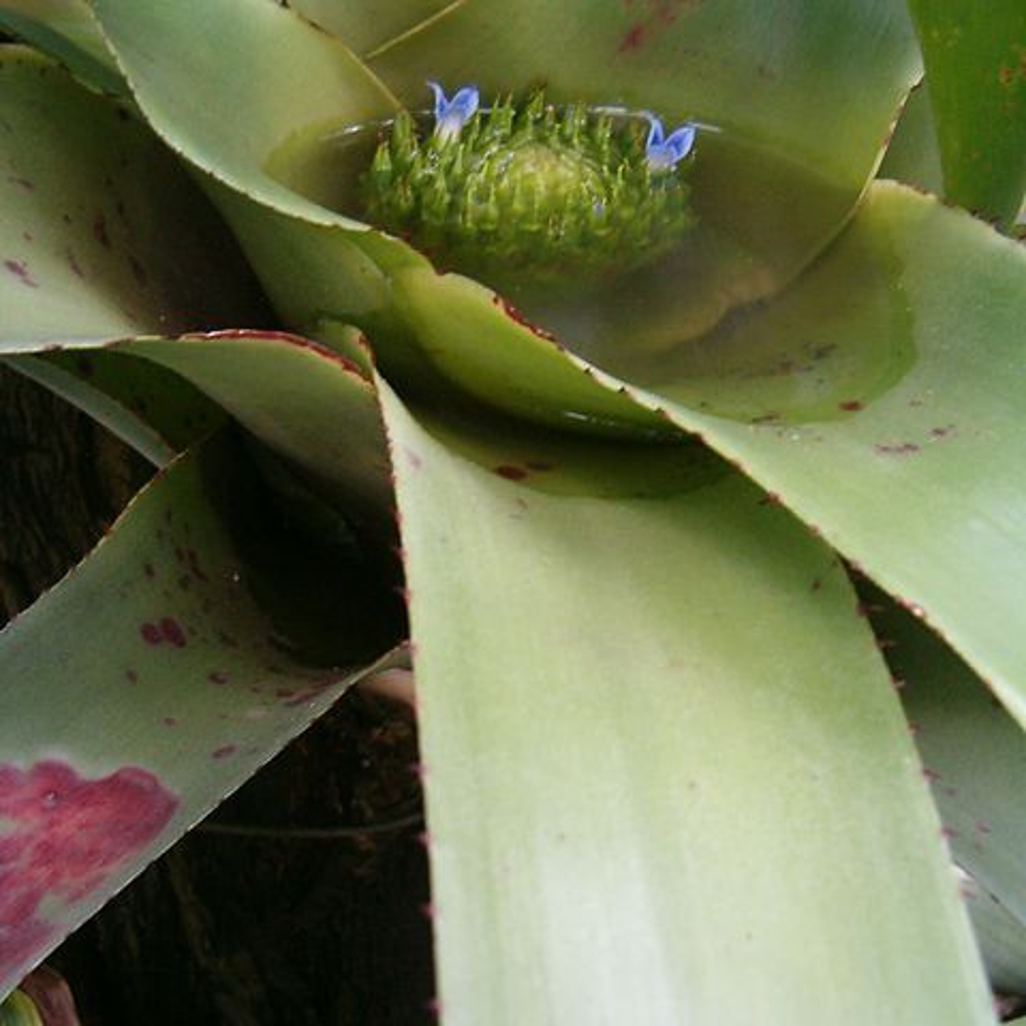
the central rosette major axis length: 5.5 cm
